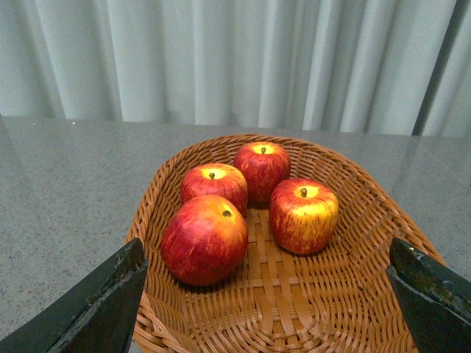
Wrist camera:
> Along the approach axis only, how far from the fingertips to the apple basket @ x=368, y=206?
174mm
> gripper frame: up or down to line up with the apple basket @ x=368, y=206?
down
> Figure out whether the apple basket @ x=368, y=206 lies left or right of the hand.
right
